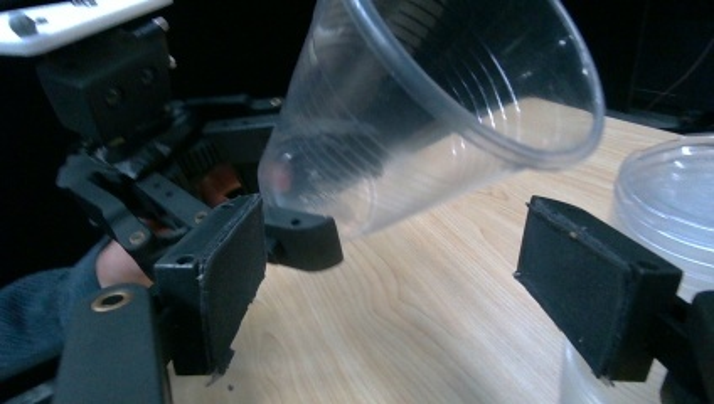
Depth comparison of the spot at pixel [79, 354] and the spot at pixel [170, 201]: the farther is the spot at pixel [170, 201].
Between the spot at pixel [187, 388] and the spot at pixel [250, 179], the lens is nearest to the spot at pixel [250, 179].
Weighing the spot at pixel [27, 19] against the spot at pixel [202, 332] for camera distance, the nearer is the spot at pixel [202, 332].
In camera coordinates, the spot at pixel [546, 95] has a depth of 7.9 cm.
